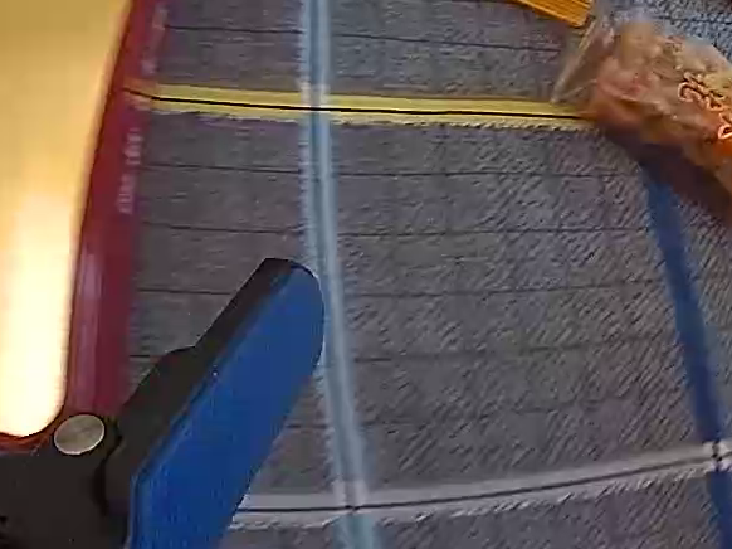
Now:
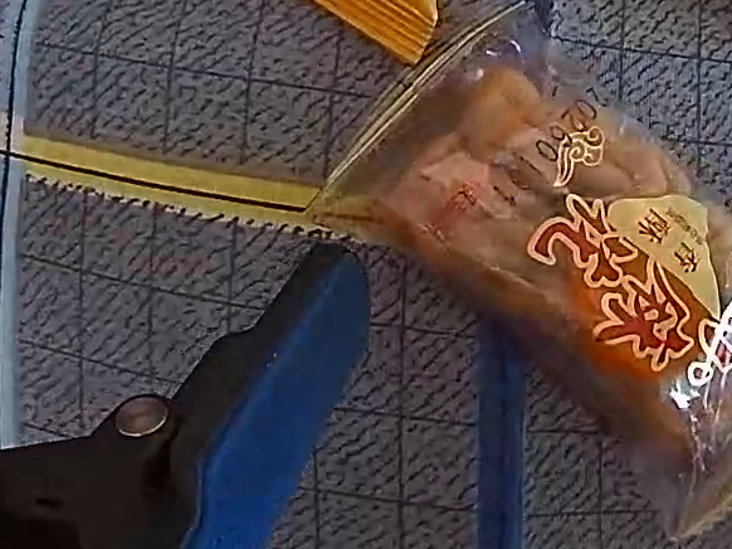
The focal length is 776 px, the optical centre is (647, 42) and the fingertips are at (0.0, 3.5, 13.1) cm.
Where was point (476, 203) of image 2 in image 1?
[646, 78]
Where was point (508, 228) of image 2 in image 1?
[664, 90]
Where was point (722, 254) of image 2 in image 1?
out of view
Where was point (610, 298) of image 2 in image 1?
[721, 115]
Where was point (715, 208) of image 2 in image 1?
out of view
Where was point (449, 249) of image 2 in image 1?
[635, 108]
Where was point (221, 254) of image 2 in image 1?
[489, 145]
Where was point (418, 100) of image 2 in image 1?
[590, 43]
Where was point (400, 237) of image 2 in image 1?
[593, 121]
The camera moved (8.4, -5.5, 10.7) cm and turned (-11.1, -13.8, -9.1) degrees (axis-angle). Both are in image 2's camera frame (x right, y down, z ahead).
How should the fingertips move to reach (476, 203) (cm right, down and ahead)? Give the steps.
Match in image 1: (646, 78)
Lens distortion: small
Corrected for the turn = (646, 78) rotated by (11.1, 13.8, 9.1) degrees = (844, -60)
Shift in x = 844 - 476 = 368 px
Pixels from centre = 844 - 647 = 197 px
Depth = (focal length * move right - pixels from centre * move ahead) / shift = (776 * 8.4 - 197 * 10.7) / 368 = (6518.4 - 2107.9) / 368 = 4410.5 / 368 = 12.0 cm
Right of the camera = (x - centre x) * depth / focal length = (476 - 647) * 12.0 / 776 = -2.6 cm
Down from the camera = (y - centre y) * depth / focal length = (203 - 42) * 12.0 / 776 = 2.5 cm
From the fingertips = (right, down, depth) - fingertips = (-2.6, 2.5, 12.0) - (0.0, 3.5, 13.1) = (-2.6, -1.0, -1.1) cm
Between the fingers? maybe
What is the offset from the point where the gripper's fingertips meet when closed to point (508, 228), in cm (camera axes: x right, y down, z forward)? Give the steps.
Match in image 1: (664, 90)
Lens distortion: small
Corrected for the turn = (664, 90) rotated by (11.1, 13.8, 9.1) degrees = (860, -44)
Shift in x = 860 - 508 = 352 px
Pixels from centre = 860 - 647 = 213 px
Depth = (focal length * move right - pixels from centre * move ahead) / shift = (776 * 8.4 - 213 * 10.7) / 352 = (6518.4 - 2279.1) / 352 = 4239.3 / 352 = 12.0 cm
Right of the camera = (x - centre x) * depth / focal length = (508 - 647) * 12.0 / 776 = -2.1 cm
Down from the camera = (y - centre y) * depth / focal length = (228 - 42) * 12.0 / 776 = 2.9 cm
From the fingertips = (right, down, depth) - fingertips = (-2.1, 2.9, 12.0) - (0.0, 3.5, 13.1) = (-2.1, -0.6, -1.1) cm
Between the fingers? maybe
